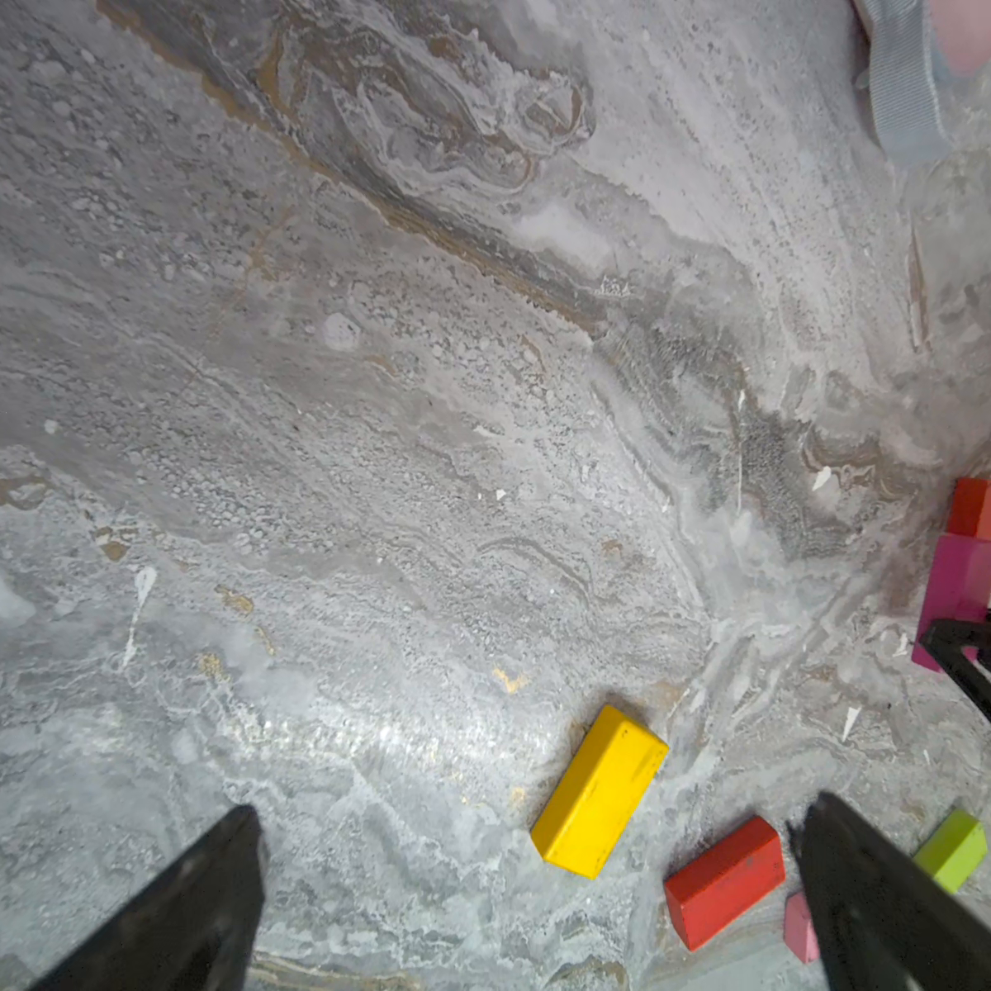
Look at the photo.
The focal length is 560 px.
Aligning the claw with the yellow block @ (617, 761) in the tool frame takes 3 centimeters to the right and 9 centimeters down.
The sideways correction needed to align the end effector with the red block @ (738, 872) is 10 centimeters to the right.
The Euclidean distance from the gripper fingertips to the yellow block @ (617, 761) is 13 centimeters.
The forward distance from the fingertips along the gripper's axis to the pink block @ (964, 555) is 17 centimeters.
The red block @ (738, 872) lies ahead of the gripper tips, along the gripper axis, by 10 centimeters.
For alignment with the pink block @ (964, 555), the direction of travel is right.
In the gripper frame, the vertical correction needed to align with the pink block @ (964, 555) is 6 centimeters down.
